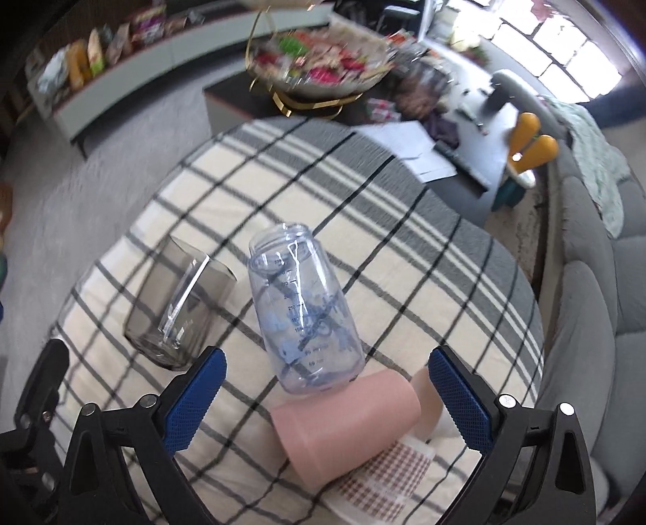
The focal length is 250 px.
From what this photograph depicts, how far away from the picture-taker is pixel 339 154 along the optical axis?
28.5cm

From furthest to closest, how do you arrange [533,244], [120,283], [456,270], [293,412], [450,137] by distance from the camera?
[533,244]
[450,137]
[456,270]
[120,283]
[293,412]

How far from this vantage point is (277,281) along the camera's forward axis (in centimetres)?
16.6

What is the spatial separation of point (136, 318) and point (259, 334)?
0.109 metres

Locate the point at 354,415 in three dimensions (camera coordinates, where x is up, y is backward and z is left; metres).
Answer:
(-0.094, -0.152, -0.019)

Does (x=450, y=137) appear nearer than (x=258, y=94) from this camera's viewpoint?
No

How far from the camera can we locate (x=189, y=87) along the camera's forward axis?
36.87 inches

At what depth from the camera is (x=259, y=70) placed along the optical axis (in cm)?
32.9

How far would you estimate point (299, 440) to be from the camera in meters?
0.135

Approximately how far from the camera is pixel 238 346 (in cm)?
20.7

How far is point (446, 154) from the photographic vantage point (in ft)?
1.471

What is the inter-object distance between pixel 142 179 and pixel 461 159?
108.5 centimetres

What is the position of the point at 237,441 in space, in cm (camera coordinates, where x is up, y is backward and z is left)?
(-14.8, -18.0, 8.1)

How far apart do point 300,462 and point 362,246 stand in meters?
0.204

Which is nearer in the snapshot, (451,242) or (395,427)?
(395,427)

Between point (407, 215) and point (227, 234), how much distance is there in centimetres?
20.1

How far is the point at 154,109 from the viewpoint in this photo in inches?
33.58
